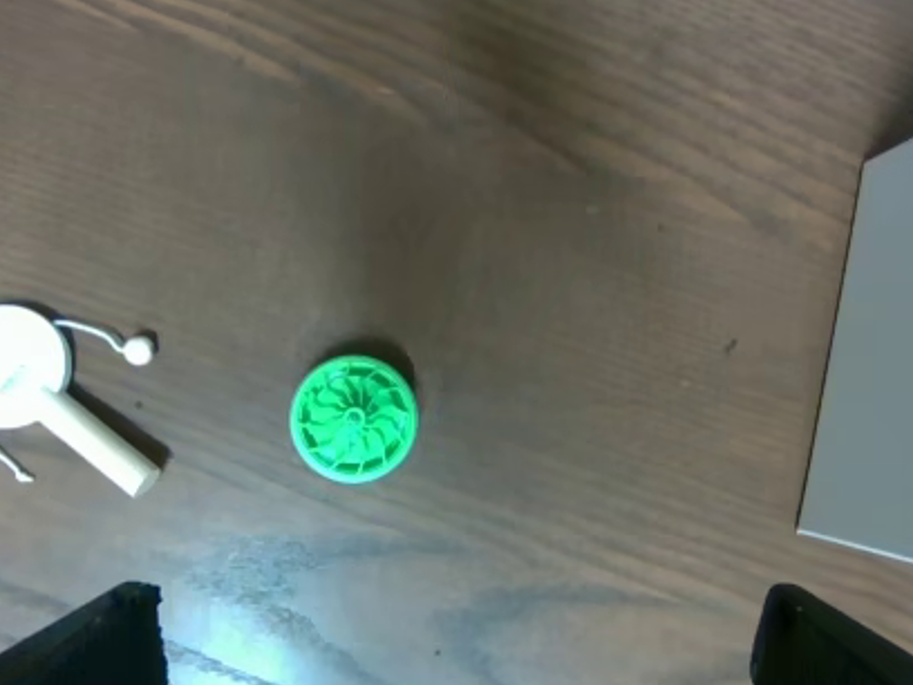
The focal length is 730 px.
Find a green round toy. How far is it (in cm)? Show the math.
Pixel: (356, 408)
Edge pixels: (292, 419), (417, 419)
Span in the image = 417 - 292 = 125 px
Physical span ≈ 5.1 cm
Depth = focal length × physical span / span in the image = 730 × 5.1 / 125 = 29.8 cm
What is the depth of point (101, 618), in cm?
8.3
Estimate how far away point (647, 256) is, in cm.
34.3
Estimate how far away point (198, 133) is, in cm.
32.1
